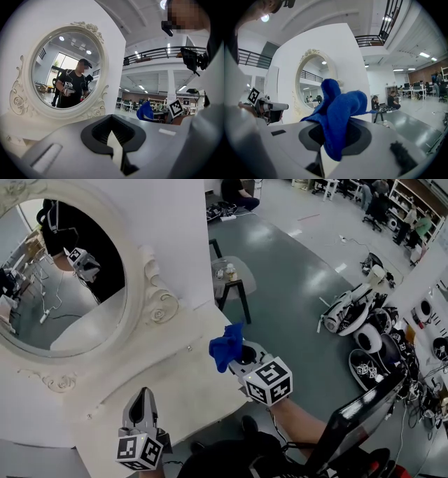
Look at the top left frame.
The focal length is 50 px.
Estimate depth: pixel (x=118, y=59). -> ~0.56 metres
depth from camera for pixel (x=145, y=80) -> ~3.26 metres
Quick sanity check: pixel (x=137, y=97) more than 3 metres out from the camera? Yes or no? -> yes
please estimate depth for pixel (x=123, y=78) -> ~3.64 metres
